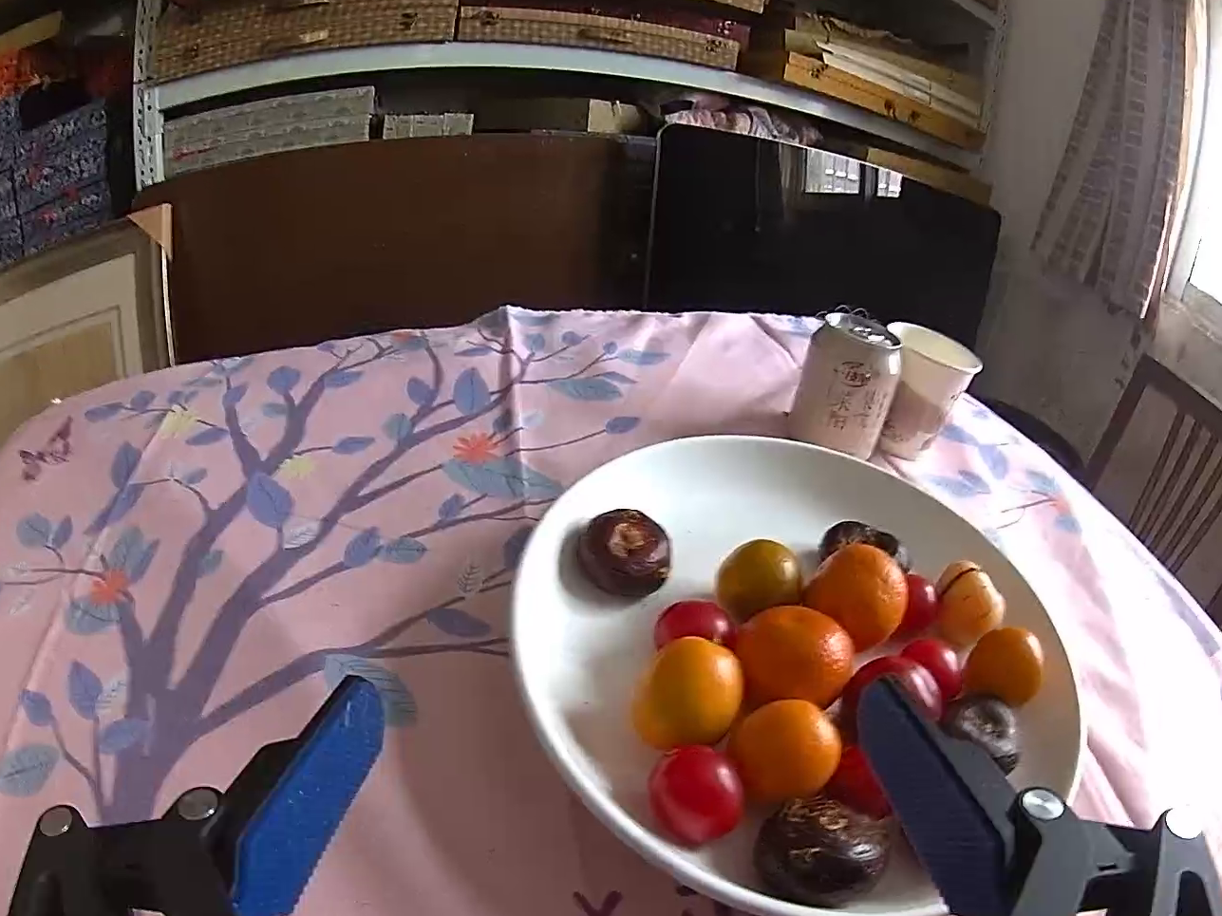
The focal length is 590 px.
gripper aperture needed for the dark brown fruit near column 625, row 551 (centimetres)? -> Around 4.0 cm.
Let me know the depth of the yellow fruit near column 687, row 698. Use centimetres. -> Around 17.9 cm.
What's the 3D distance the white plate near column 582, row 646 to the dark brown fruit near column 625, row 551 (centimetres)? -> Around 4.6 cm.
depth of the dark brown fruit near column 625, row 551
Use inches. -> Around 9.6 in.
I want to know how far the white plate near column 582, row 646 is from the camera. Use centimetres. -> Around 21.9 cm.
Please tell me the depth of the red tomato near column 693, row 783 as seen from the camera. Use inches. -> Around 6.3 in.
